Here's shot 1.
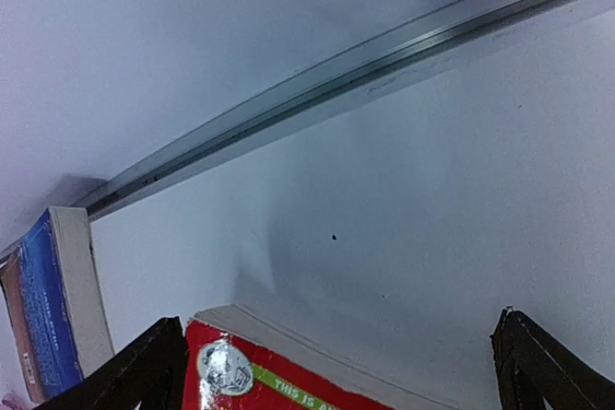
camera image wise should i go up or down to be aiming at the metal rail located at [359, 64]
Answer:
up
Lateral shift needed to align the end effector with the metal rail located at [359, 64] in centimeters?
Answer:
right 1.0
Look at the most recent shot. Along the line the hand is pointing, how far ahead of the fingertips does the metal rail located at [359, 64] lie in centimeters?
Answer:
10.0
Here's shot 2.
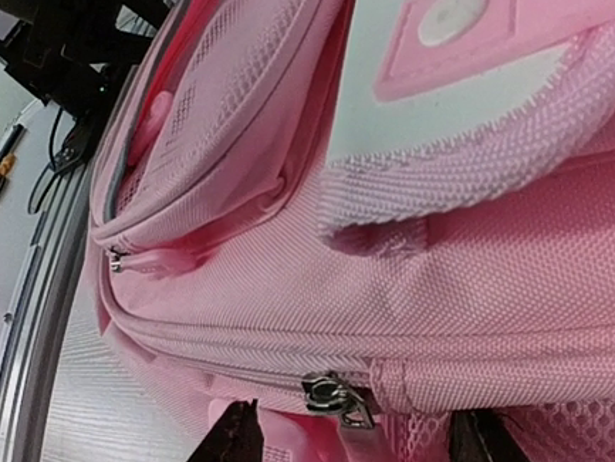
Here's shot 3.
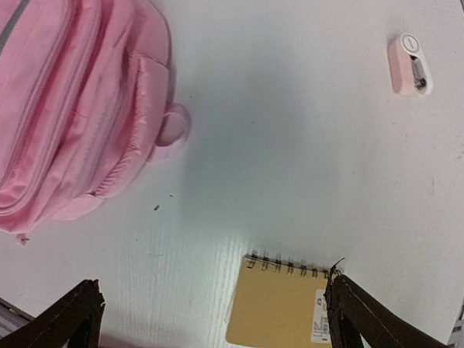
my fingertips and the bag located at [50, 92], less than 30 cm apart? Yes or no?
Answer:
Yes
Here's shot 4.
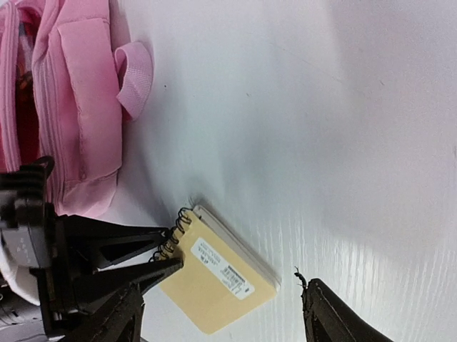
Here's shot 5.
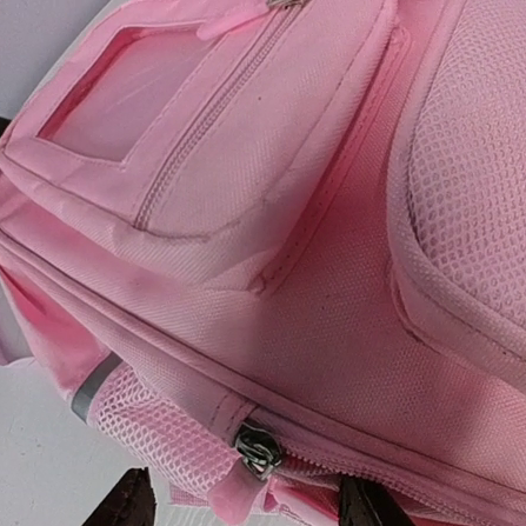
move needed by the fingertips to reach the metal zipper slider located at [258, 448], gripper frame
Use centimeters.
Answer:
right 0.3, up 1.7, back 0.1
